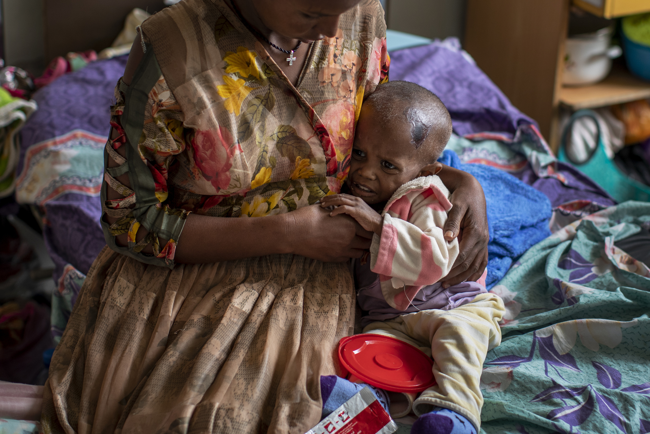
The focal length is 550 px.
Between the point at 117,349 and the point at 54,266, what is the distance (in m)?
1.55

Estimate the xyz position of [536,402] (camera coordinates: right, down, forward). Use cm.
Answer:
(40, 35, 104)

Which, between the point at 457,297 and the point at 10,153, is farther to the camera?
the point at 10,153

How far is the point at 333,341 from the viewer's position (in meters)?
1.08

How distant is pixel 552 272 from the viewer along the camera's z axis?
1.41m

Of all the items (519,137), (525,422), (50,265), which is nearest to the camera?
(525,422)

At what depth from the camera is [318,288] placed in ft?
3.83

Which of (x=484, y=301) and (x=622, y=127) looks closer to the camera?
(x=484, y=301)

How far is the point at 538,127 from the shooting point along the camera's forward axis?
290 cm

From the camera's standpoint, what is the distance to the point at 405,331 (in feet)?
3.79

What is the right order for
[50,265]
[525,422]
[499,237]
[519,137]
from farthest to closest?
[50,265] → [519,137] → [499,237] → [525,422]

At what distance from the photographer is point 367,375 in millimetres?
1000

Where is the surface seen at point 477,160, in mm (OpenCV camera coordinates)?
(539, -198, 1925)

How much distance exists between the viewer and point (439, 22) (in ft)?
10.9

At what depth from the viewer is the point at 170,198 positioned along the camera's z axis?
1.18 m

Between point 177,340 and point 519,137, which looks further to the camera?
point 519,137

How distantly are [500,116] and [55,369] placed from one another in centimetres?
177

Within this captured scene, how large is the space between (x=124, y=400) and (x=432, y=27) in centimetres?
292

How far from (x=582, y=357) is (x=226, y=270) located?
2.58 ft

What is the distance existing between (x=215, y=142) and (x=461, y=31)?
9.27 feet

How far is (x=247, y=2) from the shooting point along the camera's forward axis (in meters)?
1.02

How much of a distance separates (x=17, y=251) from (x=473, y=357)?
7.99 feet

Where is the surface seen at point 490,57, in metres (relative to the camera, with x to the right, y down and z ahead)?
(0.99, -0.95, 3.27)
